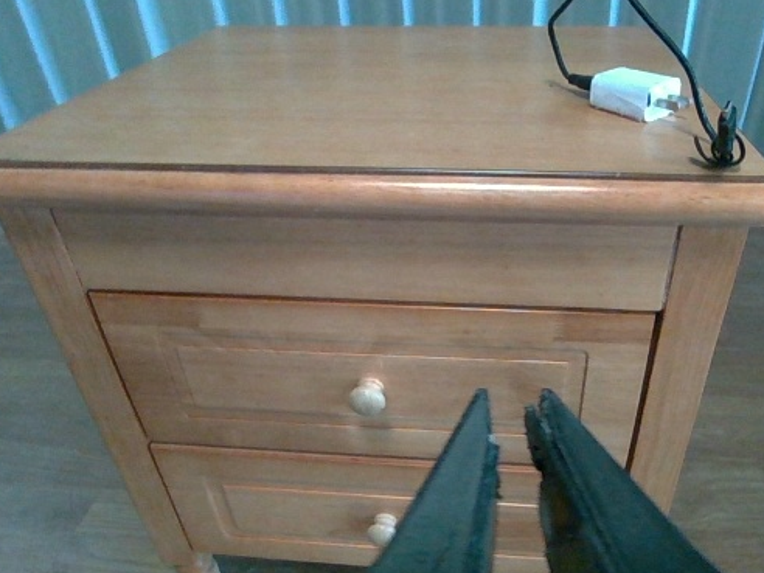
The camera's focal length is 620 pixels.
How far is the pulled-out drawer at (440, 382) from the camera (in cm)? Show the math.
Physical size ≈ 36.7 cm
Edge pixels: (119, 370), (638, 390)
Size in the image = √((638 − 119)² + (390 − 370)²) = 519 px
Depth = focal length × physical size ÷ size in the image = 620 × 36.7 ÷ 519 = 43.8 cm
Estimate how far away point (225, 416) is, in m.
0.462
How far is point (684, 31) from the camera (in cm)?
128.4
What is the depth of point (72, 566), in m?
0.673
